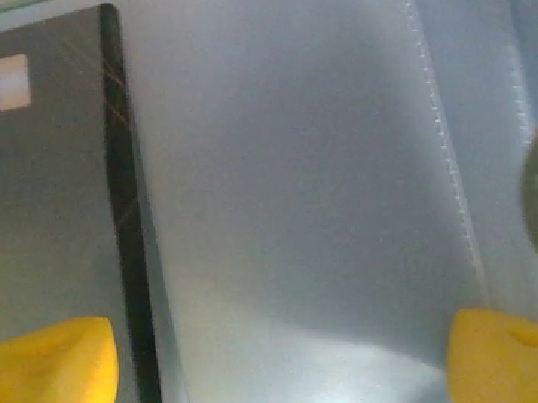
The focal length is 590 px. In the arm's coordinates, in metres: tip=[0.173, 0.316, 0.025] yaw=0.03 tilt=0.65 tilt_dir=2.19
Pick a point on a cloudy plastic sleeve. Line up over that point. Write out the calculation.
Cloudy plastic sleeve: pixel (284, 170)
Going straight down, the gripper lands at: (287, 343)
Gap right in the image ≈ 0.001 m
Gap up in the image ≈ 0.028 m
Image right, in the arm's axes = (cos(yaw), sin(yaw)) = (cos(0.03), sin(0.03)) = (1.000, 0.030)
Image up, in the arm's axes = (-sin(yaw), cos(yaw)) = (-0.030, 1.000)
Move = gap right * image right + gap up * image up = 0.001 * (1.000, 0.030) + 0.028 * (-0.030, 1.000) = (0.000, 0.028) m
Target = tip + move = (0.173, 0.316) + (0.000, 0.028) = (0.173, 0.344) m
Length of the move = sqrt(0.000^2 + 0.028^2) = 0.028 m
Lined up before moving (within 0.02 m)? 0.028 >= 0.02, so no
